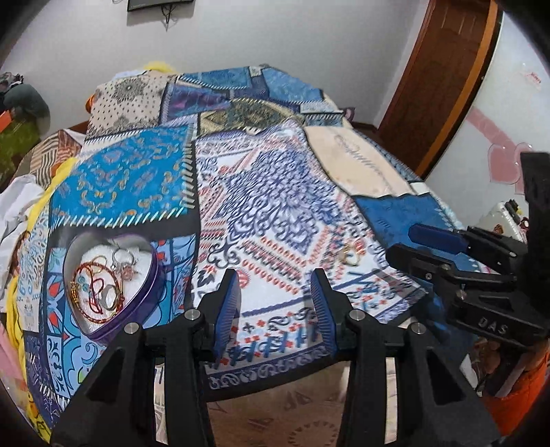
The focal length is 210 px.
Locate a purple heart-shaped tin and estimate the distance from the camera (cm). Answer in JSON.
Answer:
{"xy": [156, 275], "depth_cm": 14.7}

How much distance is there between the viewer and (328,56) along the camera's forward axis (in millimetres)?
1234

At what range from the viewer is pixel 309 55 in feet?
3.94

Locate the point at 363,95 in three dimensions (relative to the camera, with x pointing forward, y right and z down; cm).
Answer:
(164.3, 84.3, -121.9)

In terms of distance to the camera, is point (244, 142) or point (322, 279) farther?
point (244, 142)

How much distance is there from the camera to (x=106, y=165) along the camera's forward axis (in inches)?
8.75

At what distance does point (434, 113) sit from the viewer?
1.22 m

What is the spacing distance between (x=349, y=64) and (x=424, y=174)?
111.0 cm

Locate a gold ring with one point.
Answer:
(349, 256)

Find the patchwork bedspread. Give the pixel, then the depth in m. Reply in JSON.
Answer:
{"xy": [275, 192], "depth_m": 0.191}

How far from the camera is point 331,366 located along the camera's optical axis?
0.10 metres

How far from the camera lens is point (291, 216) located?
0.18 m

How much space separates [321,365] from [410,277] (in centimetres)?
10.7

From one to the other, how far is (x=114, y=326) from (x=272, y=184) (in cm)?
18.5

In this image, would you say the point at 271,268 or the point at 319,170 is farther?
the point at 319,170

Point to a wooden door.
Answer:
[436, 86]

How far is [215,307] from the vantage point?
83mm

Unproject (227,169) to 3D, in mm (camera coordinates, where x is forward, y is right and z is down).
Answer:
(260, -62, -67)

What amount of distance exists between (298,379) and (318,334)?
33 millimetres

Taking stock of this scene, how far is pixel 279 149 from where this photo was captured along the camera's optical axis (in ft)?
0.79

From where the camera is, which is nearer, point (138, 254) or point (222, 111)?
point (138, 254)
